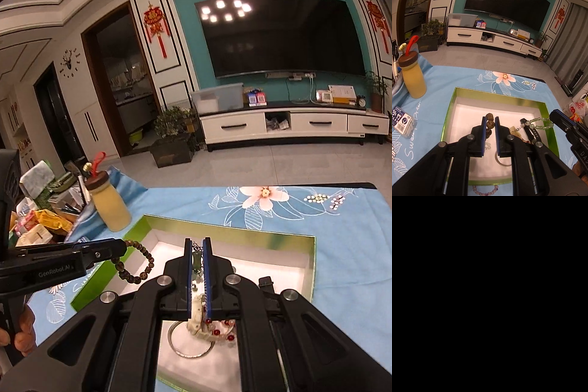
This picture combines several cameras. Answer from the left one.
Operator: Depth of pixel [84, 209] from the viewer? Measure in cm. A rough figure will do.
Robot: The range from the camera to pixel [84, 209] is 39 centimeters.
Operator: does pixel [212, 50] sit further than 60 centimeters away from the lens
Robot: yep
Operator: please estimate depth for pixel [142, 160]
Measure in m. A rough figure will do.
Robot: From where the picture was taken, pixel [142, 160] is about 2.23 meters away.
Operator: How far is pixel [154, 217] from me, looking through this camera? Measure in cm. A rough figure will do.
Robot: Pixel [154, 217] has a depth from the camera of 31 centimeters.
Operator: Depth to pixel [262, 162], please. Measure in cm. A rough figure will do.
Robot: In this image, the depth of pixel [262, 162] is roughly 144 centimeters.
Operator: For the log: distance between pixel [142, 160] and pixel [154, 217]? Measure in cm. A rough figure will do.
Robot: The distance separating pixel [142, 160] and pixel [154, 217] is roughly 207 centimeters.
